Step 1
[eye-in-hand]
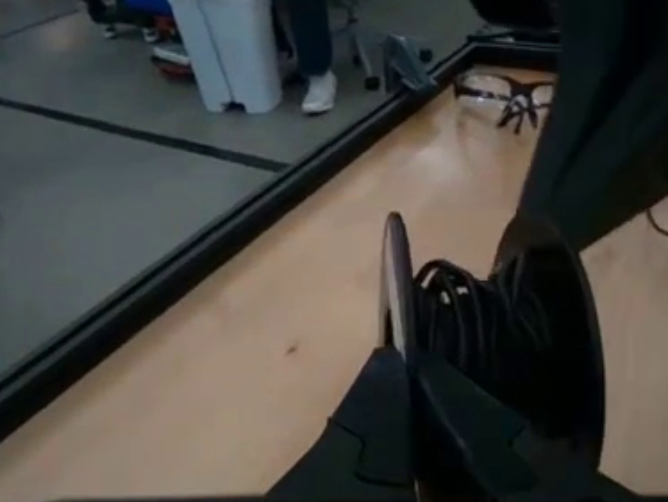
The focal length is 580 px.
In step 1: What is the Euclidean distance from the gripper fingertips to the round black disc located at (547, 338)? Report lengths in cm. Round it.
Looks like 4 centimeters.
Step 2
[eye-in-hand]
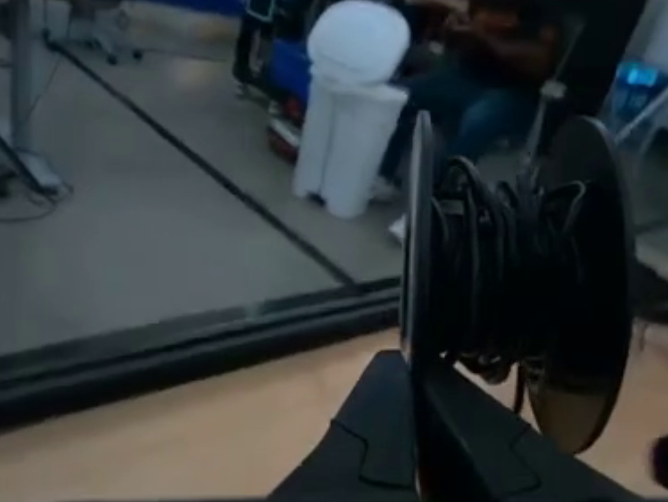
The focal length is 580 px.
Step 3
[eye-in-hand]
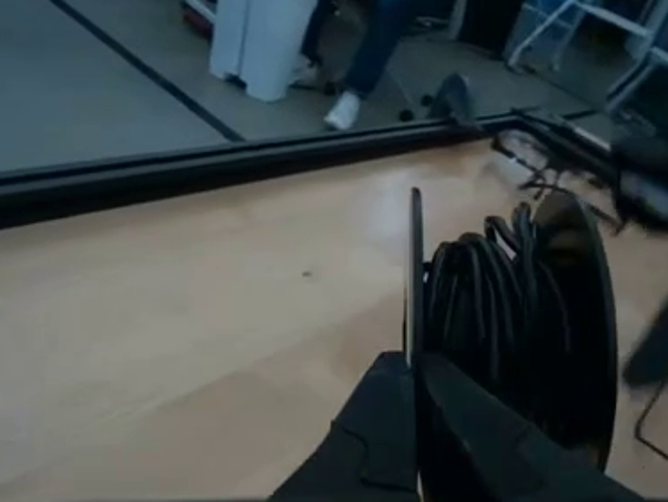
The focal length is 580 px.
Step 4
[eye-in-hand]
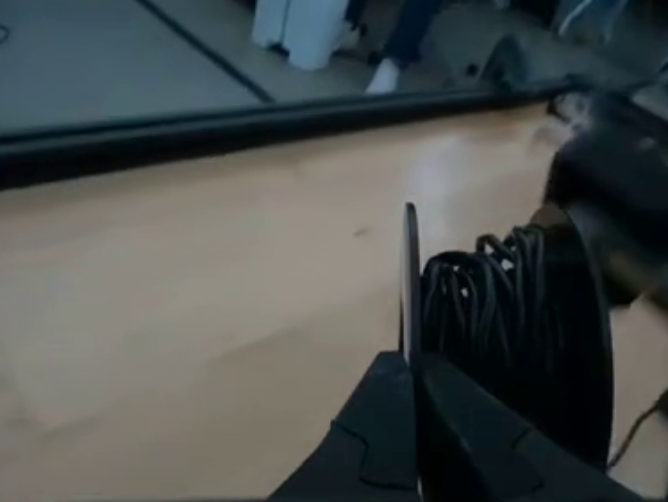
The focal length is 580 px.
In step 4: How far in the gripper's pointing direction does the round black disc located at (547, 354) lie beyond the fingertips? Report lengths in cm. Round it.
That'd be 2 centimeters.
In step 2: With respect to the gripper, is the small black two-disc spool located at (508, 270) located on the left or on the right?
I'd say right.
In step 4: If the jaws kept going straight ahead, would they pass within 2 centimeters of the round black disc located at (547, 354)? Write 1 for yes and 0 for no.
0
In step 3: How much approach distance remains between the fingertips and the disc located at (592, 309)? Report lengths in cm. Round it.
It's 2 centimeters.
